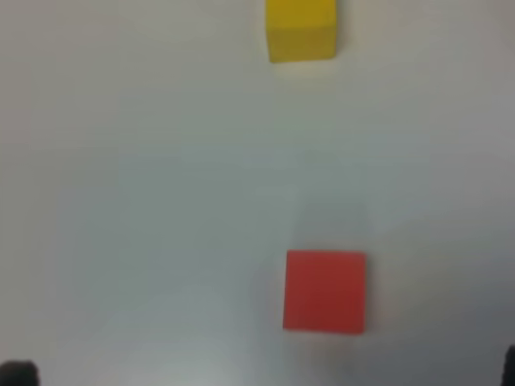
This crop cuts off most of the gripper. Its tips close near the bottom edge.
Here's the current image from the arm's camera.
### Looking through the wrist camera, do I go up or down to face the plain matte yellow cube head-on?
up

